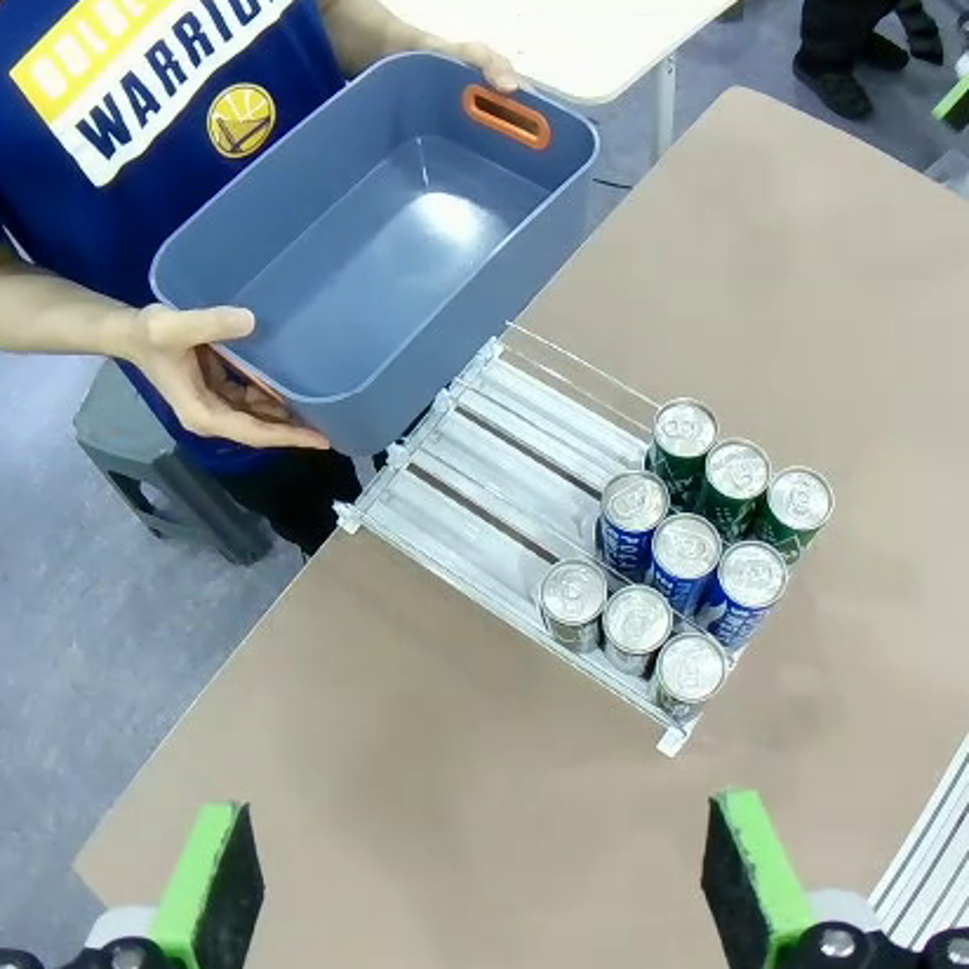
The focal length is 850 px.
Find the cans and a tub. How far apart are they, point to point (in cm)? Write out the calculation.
Cans: pixel (685, 560), depth ≈ 60.7 cm
Tub: pixel (375, 226), depth ≈ 62.8 cm
Difference in the image plane ≈ 34.9 cm
Depth difference = 62.8 - 60.7 = 2.1 cm
Straight-line distance = √(difference in the image plane² + depth difference²) = √(34.9² + 2.1²) = 35.0 cm
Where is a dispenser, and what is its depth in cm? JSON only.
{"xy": [485, 471], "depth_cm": 80.3}
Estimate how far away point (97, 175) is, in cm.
51.9
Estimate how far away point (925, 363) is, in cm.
78.7
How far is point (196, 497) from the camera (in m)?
1.532
